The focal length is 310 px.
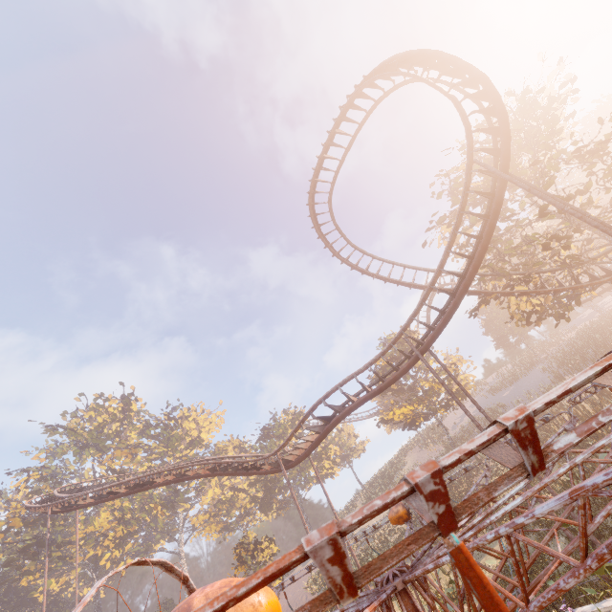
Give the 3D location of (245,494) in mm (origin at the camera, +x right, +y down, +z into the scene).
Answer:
(-11007, 34235, 55469)

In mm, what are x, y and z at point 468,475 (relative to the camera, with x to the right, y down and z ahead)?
(15733, 16476, 29703)

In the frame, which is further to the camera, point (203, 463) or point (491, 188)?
point (203, 463)

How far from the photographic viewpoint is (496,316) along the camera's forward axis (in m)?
56.8

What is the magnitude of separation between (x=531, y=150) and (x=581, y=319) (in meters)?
70.8

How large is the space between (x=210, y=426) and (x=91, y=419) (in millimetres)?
20122

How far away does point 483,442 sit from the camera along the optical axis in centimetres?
81

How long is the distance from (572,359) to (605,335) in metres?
5.41

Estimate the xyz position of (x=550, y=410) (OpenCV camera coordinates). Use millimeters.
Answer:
(23230, 9956, 29094)

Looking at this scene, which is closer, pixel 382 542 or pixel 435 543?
pixel 435 543

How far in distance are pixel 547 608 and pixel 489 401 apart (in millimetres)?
48850

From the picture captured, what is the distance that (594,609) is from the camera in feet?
21.6

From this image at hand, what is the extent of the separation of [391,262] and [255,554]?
28.2 m

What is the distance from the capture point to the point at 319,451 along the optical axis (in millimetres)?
45469

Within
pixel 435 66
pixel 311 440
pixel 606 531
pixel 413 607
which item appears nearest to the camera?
pixel 413 607

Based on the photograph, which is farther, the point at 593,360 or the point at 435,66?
the point at 593,360

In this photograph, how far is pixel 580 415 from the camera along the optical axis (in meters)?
23.1

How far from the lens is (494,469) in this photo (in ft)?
90.4

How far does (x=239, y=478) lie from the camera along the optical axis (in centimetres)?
5444

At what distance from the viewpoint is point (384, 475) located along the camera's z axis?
54.7 metres

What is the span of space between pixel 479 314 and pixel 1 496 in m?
110

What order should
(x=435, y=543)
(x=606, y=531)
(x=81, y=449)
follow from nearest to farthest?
1. (x=606, y=531)
2. (x=435, y=543)
3. (x=81, y=449)

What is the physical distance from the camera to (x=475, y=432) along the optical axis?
138ft
